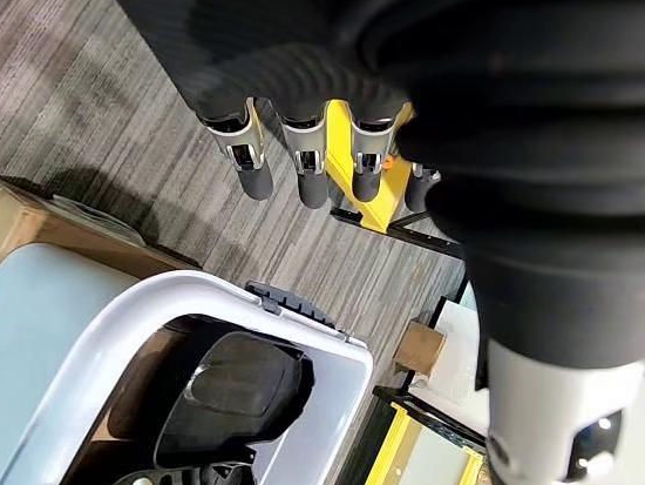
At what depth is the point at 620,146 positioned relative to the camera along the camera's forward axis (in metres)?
0.04

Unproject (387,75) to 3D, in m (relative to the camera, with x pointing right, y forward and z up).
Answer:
(0.011, 0.066, 0.028)

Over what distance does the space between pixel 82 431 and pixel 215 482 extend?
25.2 centimetres

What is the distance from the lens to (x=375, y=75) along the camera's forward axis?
7.0 centimetres

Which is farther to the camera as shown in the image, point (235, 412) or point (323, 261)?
point (323, 261)

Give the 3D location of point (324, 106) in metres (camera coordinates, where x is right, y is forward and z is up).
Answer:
(0.001, 0.129, 0.045)

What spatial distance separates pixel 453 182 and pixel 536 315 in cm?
2.6

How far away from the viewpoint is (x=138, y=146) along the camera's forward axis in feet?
2.30

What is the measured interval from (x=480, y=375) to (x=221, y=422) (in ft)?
1.31

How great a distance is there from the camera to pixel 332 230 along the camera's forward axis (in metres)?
1.26

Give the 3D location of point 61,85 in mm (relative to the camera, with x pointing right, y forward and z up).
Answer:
(-390, 593, 233)

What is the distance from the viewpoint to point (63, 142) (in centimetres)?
60.9

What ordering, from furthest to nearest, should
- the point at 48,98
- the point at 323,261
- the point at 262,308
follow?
the point at 323,261 → the point at 48,98 → the point at 262,308

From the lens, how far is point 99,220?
59.5 centimetres

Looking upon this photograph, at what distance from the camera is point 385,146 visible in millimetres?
158

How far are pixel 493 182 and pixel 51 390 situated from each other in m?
0.26

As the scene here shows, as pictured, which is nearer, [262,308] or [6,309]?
[262,308]

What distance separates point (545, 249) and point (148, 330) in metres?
0.23

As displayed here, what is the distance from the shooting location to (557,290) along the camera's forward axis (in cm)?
5.5

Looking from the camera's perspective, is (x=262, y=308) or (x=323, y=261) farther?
(x=323, y=261)

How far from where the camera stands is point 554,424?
0.206ft

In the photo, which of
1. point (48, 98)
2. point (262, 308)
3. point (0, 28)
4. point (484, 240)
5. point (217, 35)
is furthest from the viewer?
point (48, 98)

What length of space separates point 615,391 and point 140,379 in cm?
34.5
